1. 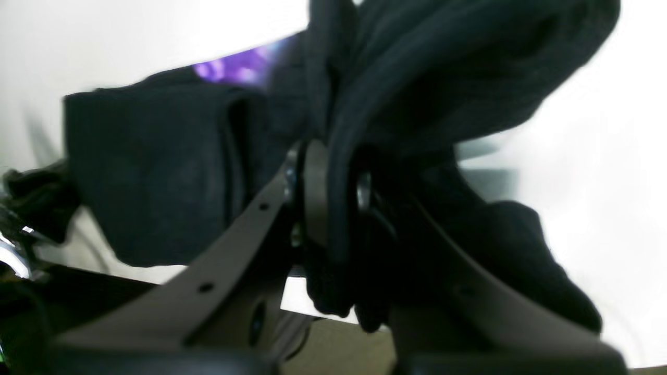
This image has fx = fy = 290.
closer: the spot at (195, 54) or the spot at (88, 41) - The spot at (195, 54)
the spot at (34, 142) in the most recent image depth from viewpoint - 359 millimetres
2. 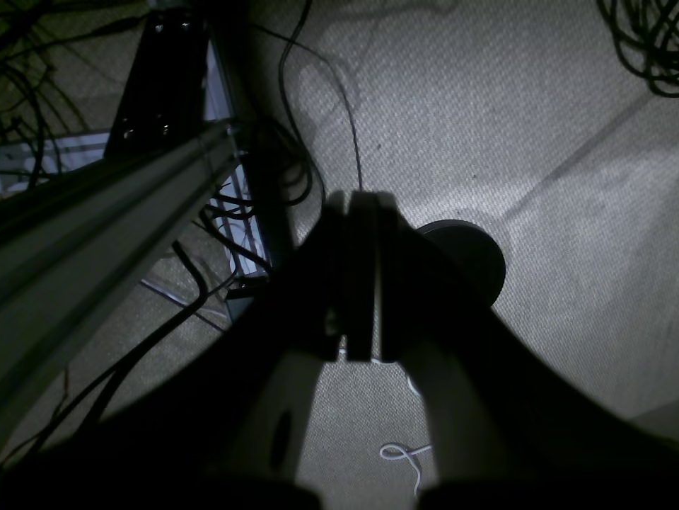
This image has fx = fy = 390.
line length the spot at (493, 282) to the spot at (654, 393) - 622 millimetres
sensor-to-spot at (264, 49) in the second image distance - 555 millimetres
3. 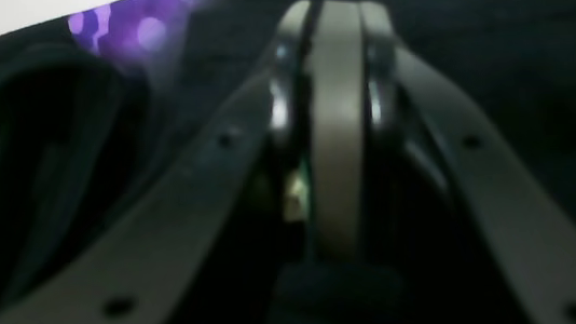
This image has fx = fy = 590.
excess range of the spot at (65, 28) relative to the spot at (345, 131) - 182 millimetres
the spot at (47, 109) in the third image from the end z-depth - 329 millimetres
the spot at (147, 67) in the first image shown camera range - 258 millimetres
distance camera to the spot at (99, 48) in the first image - 272 millimetres
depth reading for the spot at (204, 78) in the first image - 239 millimetres
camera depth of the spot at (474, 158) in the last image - 79 millimetres
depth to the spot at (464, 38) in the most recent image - 157 millimetres
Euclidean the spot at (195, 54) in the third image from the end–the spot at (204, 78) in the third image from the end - 21 millimetres
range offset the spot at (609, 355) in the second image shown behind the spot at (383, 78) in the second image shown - 274 millimetres
